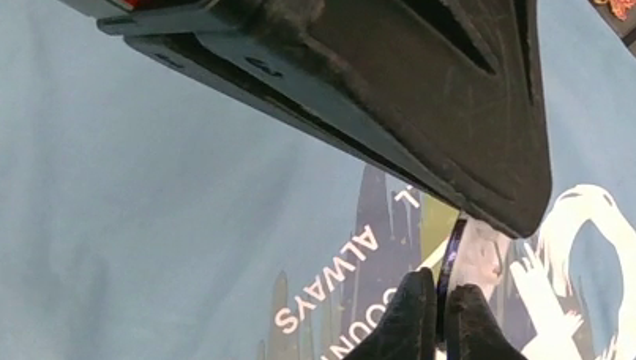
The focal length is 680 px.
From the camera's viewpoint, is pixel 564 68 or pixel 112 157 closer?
pixel 112 157

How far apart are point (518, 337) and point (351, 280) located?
100mm

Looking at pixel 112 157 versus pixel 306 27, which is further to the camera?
pixel 112 157

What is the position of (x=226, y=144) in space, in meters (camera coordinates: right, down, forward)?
(-0.042, -0.016, 0.343)

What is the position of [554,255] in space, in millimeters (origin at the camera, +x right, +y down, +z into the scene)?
(135, 43, 373)

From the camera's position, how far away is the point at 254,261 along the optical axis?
0.333m

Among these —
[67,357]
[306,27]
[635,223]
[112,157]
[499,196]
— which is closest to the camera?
[306,27]

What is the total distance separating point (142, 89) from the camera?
33.9 centimetres

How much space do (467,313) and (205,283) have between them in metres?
0.225

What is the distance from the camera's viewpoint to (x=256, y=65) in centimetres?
10.3

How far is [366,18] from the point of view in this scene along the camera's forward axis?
4.25 inches

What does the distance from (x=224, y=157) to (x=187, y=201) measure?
28mm

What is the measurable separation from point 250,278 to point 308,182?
0.055 metres

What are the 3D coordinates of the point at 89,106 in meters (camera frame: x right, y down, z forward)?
(-0.099, -0.032, 0.331)

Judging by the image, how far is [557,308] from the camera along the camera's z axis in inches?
14.44

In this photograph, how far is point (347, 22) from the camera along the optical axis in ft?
0.347

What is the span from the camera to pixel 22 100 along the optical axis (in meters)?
0.325

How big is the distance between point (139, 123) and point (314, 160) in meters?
0.082

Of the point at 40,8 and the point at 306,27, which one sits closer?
the point at 306,27

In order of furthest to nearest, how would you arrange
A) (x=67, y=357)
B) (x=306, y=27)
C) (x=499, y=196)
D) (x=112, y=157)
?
(x=112, y=157) > (x=67, y=357) > (x=499, y=196) > (x=306, y=27)

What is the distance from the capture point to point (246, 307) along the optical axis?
32.7 centimetres

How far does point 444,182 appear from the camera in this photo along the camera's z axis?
0.126 meters

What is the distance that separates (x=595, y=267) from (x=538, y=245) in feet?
0.131
